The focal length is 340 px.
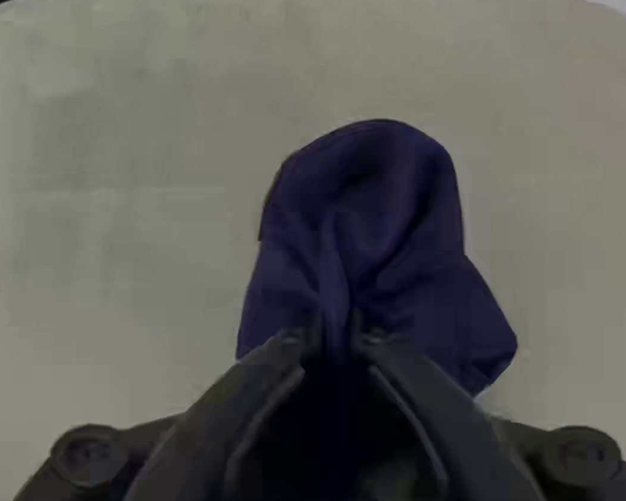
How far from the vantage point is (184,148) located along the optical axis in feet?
0.517

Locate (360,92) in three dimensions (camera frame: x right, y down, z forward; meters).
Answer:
(0.027, -0.090, 0.178)

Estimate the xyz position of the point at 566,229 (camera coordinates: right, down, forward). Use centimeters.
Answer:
(13.3, -0.4, 14.7)

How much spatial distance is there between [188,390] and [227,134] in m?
0.120

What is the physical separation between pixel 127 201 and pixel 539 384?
0.662 ft

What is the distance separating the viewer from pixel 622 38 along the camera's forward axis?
263mm

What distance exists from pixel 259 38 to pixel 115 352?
0.676 feet

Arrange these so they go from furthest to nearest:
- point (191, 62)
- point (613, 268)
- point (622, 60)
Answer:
point (622, 60) > point (191, 62) > point (613, 268)

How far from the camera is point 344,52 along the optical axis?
0.636ft

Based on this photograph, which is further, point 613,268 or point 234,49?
point 234,49

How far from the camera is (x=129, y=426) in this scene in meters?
0.112

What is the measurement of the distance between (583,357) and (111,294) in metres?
0.214

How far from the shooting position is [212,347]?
0.424 feet

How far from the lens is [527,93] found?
188mm

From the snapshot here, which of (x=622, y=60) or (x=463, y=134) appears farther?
(x=622, y=60)

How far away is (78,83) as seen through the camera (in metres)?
0.178

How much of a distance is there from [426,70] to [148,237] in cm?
19.1

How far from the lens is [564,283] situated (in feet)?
0.449

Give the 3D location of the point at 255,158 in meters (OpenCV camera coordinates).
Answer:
(-0.028, -0.043, 0.156)

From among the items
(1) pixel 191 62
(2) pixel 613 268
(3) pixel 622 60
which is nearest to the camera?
(2) pixel 613 268

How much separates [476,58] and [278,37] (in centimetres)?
14.7

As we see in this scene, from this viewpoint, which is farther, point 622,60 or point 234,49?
point 622,60

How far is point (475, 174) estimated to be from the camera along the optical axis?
0.516 feet
